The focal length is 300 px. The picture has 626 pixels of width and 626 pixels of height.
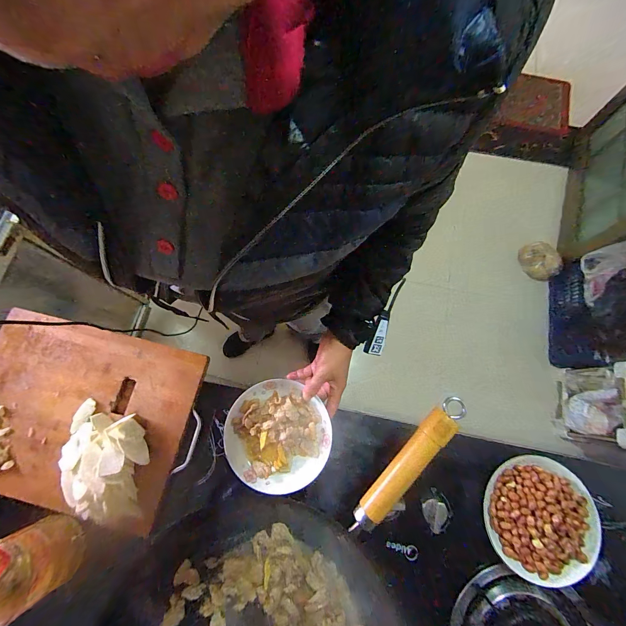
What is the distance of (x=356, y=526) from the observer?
0.359 meters

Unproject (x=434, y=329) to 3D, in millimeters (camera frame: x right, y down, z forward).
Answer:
(674, 91, 1678)

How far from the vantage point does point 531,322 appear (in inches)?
53.96

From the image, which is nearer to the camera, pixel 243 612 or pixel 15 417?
pixel 243 612

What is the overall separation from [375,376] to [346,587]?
1350 mm

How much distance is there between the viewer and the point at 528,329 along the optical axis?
1387 mm

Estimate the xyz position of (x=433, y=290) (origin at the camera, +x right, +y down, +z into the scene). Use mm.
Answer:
(678, -130, 1698)

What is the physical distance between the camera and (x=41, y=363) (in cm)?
55.3

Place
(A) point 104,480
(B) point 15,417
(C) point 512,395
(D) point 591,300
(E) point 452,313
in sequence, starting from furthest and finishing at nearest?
(E) point 452,313 → (C) point 512,395 → (D) point 591,300 → (B) point 15,417 → (A) point 104,480

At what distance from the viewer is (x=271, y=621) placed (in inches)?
16.06

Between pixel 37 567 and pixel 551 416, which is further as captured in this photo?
pixel 551 416

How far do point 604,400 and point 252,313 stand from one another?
1.327 m

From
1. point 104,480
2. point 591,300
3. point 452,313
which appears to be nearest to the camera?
point 104,480

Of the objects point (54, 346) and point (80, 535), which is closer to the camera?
point (80, 535)

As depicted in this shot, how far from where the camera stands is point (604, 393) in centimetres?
109.0

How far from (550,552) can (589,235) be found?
129.3 cm

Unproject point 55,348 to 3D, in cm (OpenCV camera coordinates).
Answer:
(-47.9, 6.7, 56.1)

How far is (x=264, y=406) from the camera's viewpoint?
0.520 metres

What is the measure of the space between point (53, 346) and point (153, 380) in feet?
0.671

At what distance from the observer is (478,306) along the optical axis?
1.557 metres

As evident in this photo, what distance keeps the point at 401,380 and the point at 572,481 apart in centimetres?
119.6

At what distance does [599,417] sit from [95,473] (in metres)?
1.528

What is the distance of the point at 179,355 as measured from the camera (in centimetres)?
55.8
